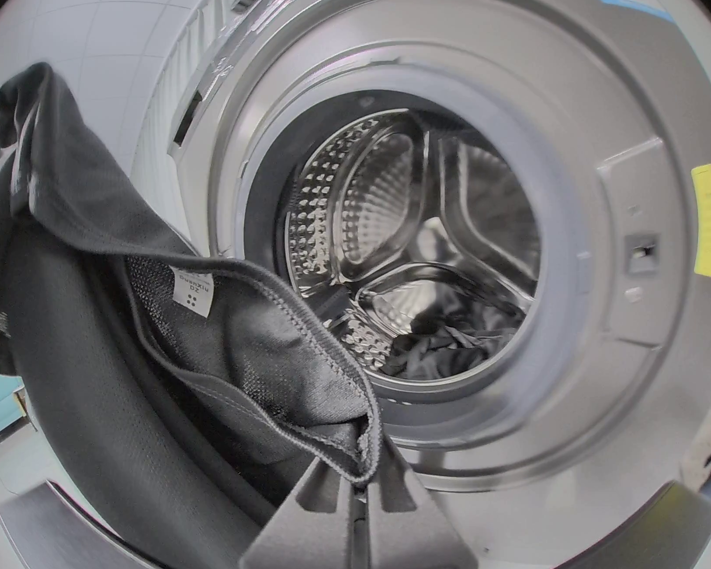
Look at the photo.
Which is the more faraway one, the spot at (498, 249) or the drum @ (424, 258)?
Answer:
the drum @ (424, 258)
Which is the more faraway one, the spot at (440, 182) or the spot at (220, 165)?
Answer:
the spot at (440, 182)
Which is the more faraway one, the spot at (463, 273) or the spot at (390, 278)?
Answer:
the spot at (390, 278)
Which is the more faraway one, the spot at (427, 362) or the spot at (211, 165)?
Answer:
the spot at (427, 362)
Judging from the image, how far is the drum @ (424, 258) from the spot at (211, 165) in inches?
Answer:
14.8 inches
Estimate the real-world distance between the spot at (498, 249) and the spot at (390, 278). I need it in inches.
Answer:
8.6 inches
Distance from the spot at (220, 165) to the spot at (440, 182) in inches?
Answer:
13.4 inches
